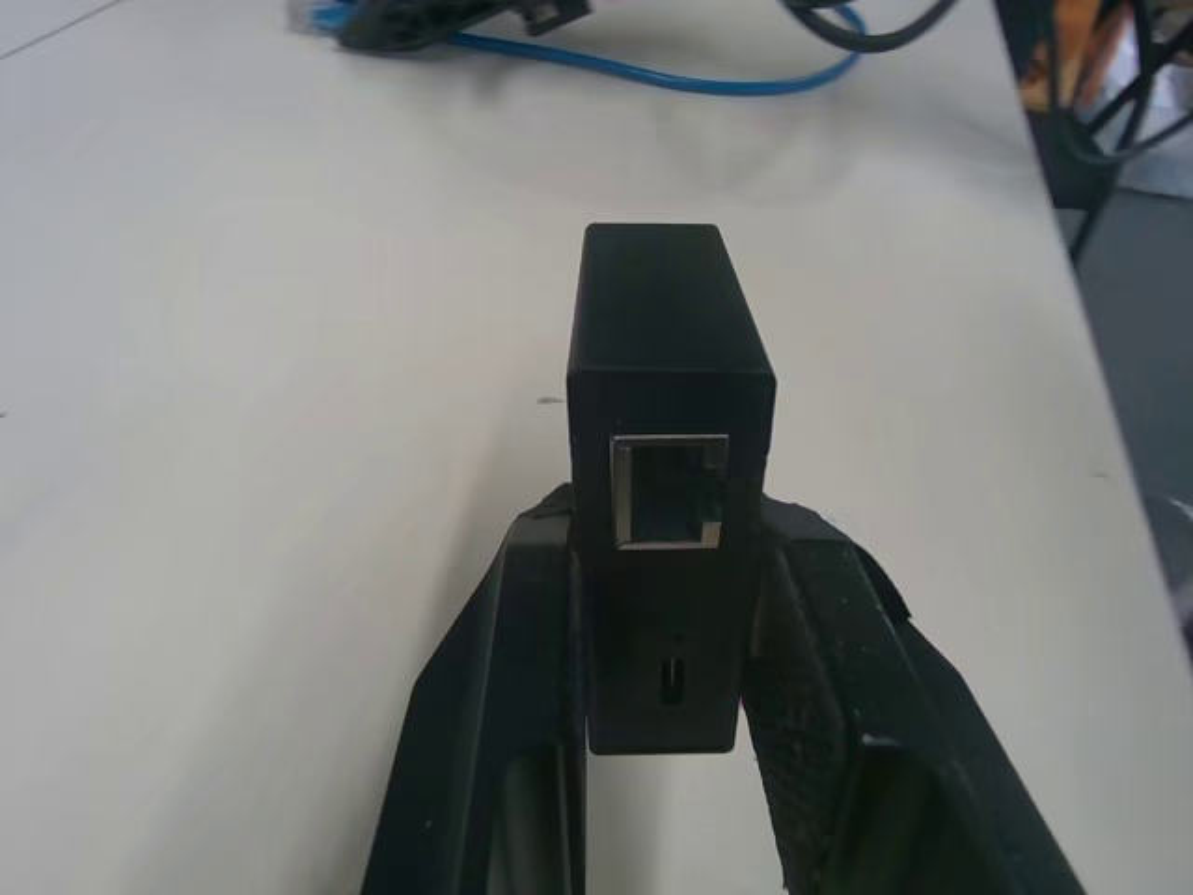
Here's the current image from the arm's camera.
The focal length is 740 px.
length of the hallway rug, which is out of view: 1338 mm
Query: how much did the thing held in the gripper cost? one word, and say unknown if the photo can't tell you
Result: unknown
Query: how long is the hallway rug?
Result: 1338 mm
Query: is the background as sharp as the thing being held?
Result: no, the stuff at the top of the photo is blurrier than the held object.
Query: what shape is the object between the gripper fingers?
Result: a rectangular box
Query: What's the end-to-end length of the small black box located at (666, 403) in inches?
Result: 2.8
